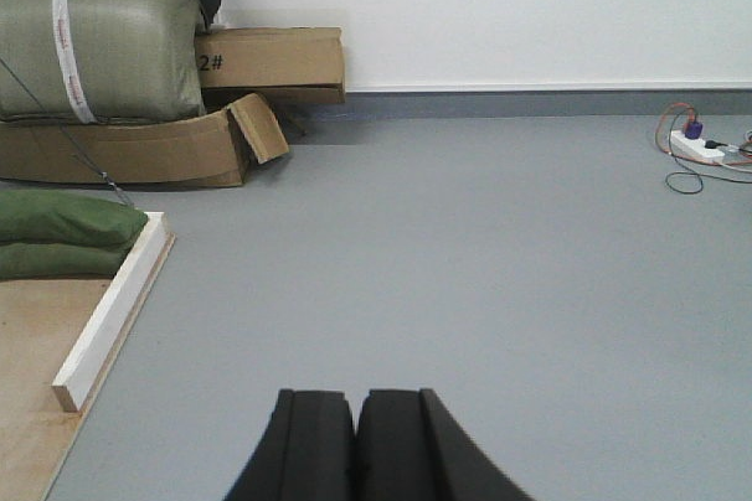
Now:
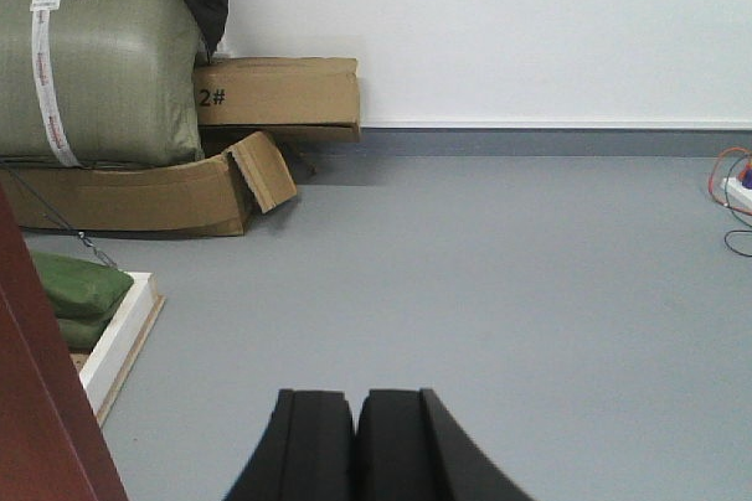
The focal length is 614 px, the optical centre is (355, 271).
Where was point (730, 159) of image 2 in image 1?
[674, 114]
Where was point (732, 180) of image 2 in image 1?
[677, 132]
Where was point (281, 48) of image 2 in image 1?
[271, 20]
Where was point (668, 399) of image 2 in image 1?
[607, 302]
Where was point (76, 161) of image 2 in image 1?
[92, 118]
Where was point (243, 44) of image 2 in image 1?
[237, 16]
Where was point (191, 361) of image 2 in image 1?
[202, 284]
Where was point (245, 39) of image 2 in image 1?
[238, 12]
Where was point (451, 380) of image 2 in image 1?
[426, 292]
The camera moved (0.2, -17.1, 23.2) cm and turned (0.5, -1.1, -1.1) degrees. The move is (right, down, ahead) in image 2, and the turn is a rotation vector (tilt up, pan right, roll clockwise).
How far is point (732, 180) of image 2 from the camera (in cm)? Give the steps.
In image 1: (677, 132)
Lens distortion: small
With the camera's turn undone = (677, 132) rotated by (-0.5, 1.1, 1.1) degrees = (694, 143)
Shift in x = 694 − 732 = -38 px
Pixels from centre = 694 − 355 = 339 px
Depth = (focal length × move right − pixels from centre × move ahead) / shift = (614 × 0.2 − 339 × 23.2) / (-38) = (122.8 − 7864.8) / (-38) = -7742 / (-38) = 203.7 cm
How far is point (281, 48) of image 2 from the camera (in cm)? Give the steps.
In image 1: (271, 20)
Lens distortion: small
With the camera's turn undone = (271, 20) rotated by (-0.5, 1.1, 1.1) degrees = (288, 25)
Shift in y = 25 − 48 = -23 px
Pixels from centre = 25 − 271 = -246 px
Depth = (focal length × move down − pixels from centre × move ahead) / shift = (614 × (-17.1) − (-246) × 23.2) / (-23) = (-10499.4 − (-5707.2)) / (-23) = -4792.2 / (-23) = 208.4 cm
